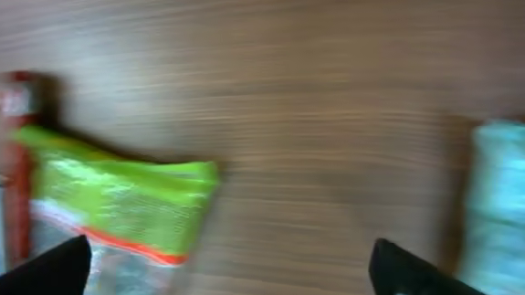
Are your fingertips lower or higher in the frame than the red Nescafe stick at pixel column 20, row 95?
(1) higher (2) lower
(2)

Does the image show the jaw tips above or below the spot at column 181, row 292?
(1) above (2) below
(1)

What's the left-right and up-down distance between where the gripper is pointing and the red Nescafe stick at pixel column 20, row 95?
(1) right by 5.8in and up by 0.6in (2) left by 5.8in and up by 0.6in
(2)

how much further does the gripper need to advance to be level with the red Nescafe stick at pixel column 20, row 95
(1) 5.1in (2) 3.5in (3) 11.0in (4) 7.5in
(1)

